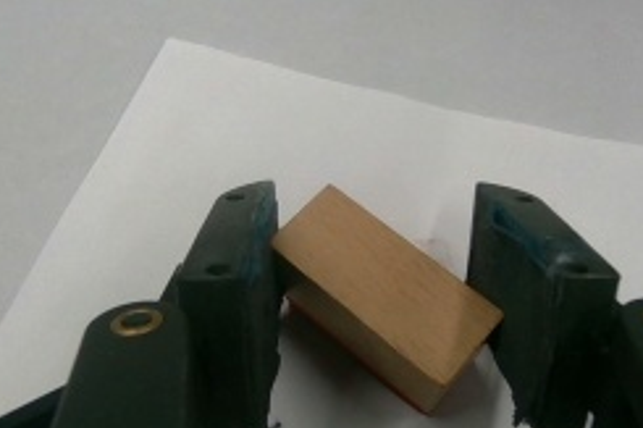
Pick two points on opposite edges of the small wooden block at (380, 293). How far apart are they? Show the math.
True size ≈ 3.3 cm
Edge pixels: (293, 222), (469, 366)
Size in the image = sqrt((469 - 293)^2 + (366 - 222)^2) = 227 px
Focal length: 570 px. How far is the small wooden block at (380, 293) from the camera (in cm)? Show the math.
Depth = focal length * true size / size in the image = 570 * 3.3 / 227 = 8.3 cm
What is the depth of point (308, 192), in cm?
12.1
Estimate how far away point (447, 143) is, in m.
0.126
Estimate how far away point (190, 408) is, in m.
0.063
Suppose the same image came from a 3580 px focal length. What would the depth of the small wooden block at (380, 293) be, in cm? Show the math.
Depth = focal length * true size / size in the image = 3580 * 3.3 / 227 = 52.0 cm
